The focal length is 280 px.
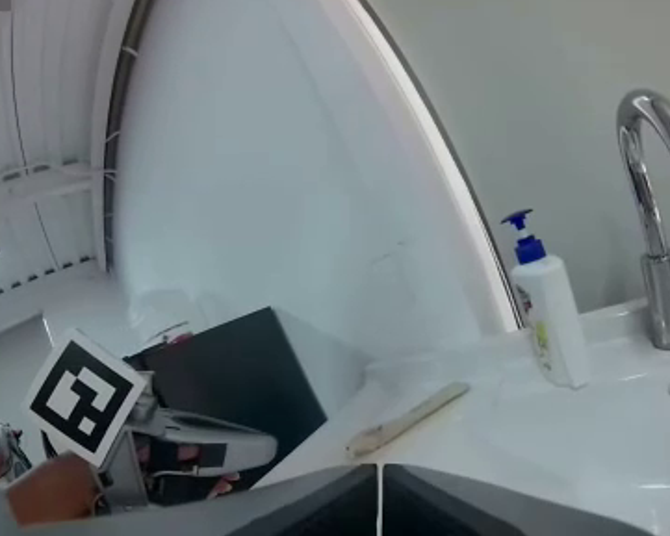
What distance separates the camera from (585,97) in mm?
335

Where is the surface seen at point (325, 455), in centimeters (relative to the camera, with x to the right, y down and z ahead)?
(-2.1, 26.4, 34.7)

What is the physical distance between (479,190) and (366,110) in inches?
9.90

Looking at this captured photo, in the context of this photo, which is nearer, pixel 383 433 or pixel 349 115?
pixel 383 433

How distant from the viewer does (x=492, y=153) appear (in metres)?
0.47

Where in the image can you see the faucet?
(667, 301)

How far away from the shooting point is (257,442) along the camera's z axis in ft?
0.66

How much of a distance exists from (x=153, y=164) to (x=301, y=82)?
3.604 feet

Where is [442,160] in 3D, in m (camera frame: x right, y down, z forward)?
(0.193, -0.207, 0.495)

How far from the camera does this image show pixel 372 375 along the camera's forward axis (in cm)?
52.8

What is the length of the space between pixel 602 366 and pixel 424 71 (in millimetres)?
620

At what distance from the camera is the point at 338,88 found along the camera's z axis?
0.48m

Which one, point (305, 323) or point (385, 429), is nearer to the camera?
point (385, 429)

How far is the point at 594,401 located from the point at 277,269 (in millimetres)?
684

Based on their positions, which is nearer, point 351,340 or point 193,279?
point 351,340

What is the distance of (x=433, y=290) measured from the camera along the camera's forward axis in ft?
1.43

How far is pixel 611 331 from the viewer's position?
0.809ft

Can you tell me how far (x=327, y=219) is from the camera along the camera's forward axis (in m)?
0.57
